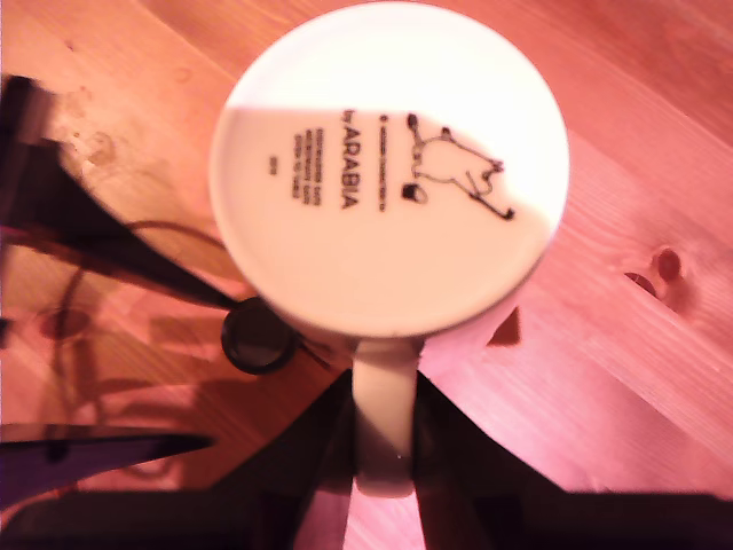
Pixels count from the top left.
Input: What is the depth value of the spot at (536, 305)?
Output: Looks like 27.8 centimeters.
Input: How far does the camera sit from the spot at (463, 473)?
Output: The depth is 8.3 centimeters.
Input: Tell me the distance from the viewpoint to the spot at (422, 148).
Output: Maybe 9.2 centimeters.
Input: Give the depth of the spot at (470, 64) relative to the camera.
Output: Depth: 9.7 centimeters.
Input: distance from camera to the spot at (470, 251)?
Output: About 8.5 centimeters from the camera.
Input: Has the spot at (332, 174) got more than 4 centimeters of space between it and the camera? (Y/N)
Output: Y
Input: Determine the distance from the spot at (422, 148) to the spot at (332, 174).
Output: Best guess: 1.6 centimeters.
